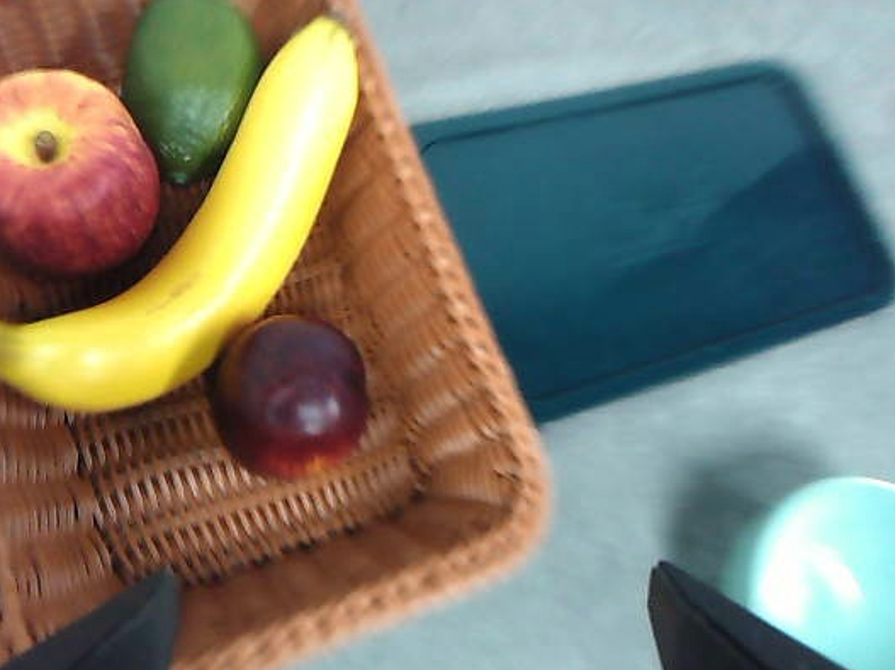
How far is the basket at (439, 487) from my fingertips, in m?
0.202
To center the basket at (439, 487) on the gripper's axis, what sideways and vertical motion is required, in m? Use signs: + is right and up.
0.008, -0.076
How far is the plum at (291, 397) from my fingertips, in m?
0.160
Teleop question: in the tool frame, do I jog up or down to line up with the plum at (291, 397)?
down
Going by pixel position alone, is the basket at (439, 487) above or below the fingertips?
above
